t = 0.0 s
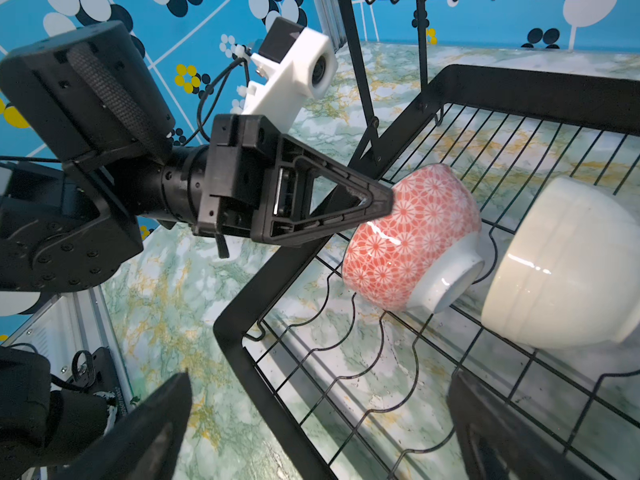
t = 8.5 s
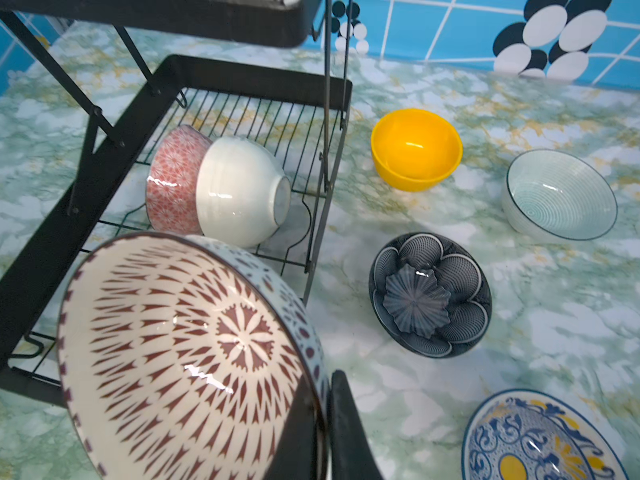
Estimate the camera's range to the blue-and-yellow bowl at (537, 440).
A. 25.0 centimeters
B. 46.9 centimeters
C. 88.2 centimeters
A
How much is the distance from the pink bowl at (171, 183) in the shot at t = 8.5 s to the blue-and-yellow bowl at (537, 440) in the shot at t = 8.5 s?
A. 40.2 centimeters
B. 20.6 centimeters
A
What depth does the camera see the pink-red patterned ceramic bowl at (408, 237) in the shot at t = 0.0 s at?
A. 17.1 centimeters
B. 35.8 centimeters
A
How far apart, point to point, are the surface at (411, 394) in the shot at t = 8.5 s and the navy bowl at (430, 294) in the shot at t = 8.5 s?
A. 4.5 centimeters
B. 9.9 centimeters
B
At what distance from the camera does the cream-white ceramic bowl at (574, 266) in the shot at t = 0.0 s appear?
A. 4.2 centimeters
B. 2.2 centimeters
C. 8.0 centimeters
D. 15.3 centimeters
D
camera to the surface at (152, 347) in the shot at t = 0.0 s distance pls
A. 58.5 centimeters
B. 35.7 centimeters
B
